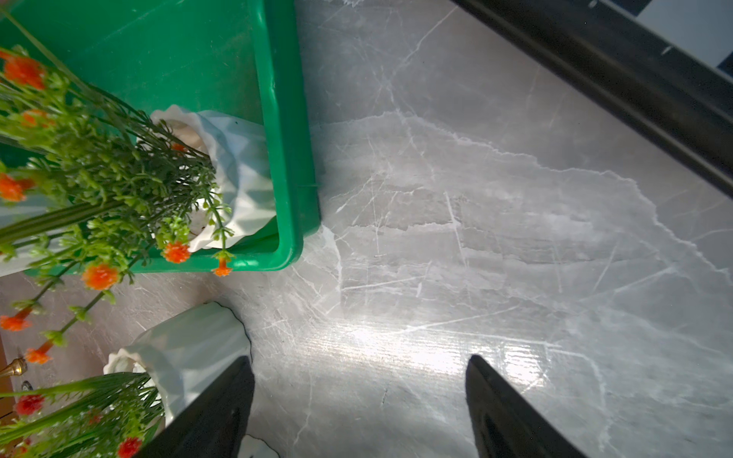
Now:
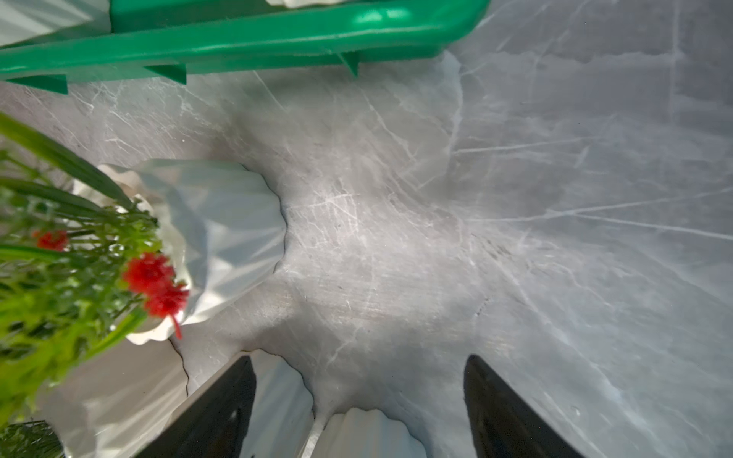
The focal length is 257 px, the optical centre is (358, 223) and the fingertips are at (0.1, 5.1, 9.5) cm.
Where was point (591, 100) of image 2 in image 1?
[415, 253]
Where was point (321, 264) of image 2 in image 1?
[276, 369]
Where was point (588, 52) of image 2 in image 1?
[404, 223]
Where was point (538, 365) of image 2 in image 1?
[431, 440]
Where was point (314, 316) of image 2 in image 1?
[279, 408]
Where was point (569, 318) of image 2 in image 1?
[442, 404]
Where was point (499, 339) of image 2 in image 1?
[401, 421]
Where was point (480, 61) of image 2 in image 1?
[344, 231]
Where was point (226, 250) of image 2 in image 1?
[198, 385]
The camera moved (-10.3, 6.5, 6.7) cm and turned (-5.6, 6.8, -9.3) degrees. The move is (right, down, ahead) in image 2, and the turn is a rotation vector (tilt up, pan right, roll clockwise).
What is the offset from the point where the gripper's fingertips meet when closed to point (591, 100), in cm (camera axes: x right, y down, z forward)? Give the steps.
In image 1: (415, 253)
Lens distortion: small
Corrected for the turn = (415, 253) rotated by (5.6, -6.8, 9.3) degrees = (380, 234)
Parallax in x = 380 - 591 = -211 px
Pixels from centre = 380 - 358 = 22 px
Depth = (focal length * move right - pixels from centre * move ahead) / parallax = (257 * (-10.3) - 22 * 6.7) / (-211) = (-2647.1 - 147.4) / (-211) = -2794.5 / (-211) = 13.2 cm
Right of the camera ~ 12.0 cm
Down from the camera ~ -5.9 cm
From the fingertips = (right, down, depth) - fingertips = (12.0, -5.9, 13.2) - (0.1, 5.1, 9.5) = (11.9, -11.0, 3.7) cm
Is that point where the fingertips would close? no
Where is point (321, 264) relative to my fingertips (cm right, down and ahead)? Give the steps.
In image 1: (276, 369)
Lens distortion: small
Corrected for the turn = (276, 369) rotated by (5.6, -6.8, 9.3) degrees = (225, 327)
Parallax in x = 225 - 321 = -96 px
Pixels from centre = 225 - 358 = -133 px
Depth = (focal length * move right - pixels from centre * move ahead) / parallax = (257 * (-10.3) - (-133) * 6.7) / (-96) = (-2647.1 - (-891.1)) / (-96) = -1756 / (-96) = 18.3 cm
Right of the camera ~ -2.7 cm
Down from the camera ~ 2.7 cm
From the fingertips = (right, down, depth) - fingertips = (-2.7, 2.7, 18.3) - (0.1, 5.1, 9.5) = (-2.8, -2.4, 8.8) cm
Is that point where the fingertips would close? no
